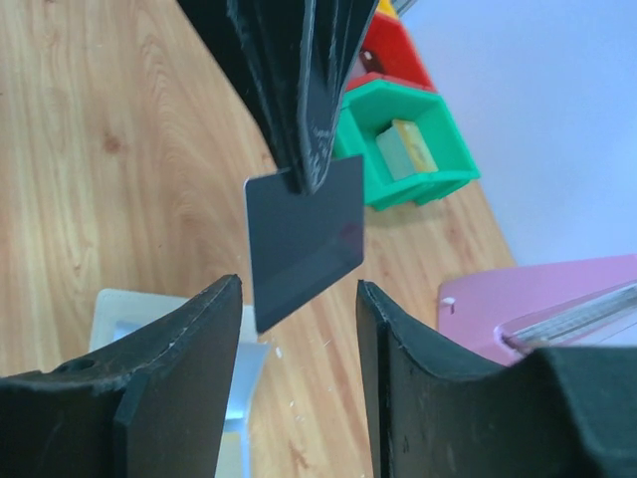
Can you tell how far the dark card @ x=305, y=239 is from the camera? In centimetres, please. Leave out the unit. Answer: 16.3
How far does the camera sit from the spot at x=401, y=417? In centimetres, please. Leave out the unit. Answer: 8.2
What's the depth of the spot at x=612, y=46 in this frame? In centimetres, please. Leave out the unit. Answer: 58.3
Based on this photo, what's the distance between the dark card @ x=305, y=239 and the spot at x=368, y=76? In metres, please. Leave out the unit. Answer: 0.342
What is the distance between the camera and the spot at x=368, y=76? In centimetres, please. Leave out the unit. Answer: 45.2
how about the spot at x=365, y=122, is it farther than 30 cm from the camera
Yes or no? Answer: Yes.
